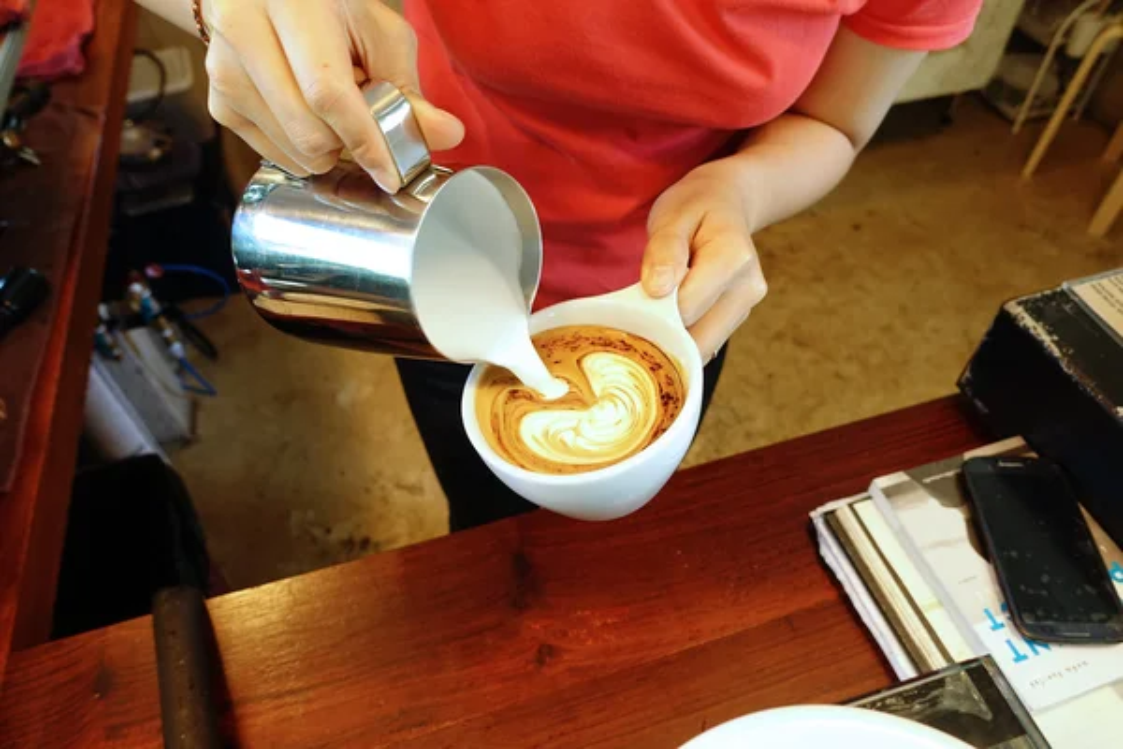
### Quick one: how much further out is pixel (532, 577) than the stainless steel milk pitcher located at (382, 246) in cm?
11.3

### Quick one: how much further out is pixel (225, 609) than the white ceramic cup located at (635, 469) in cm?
7.2

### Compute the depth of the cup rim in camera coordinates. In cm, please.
44.4

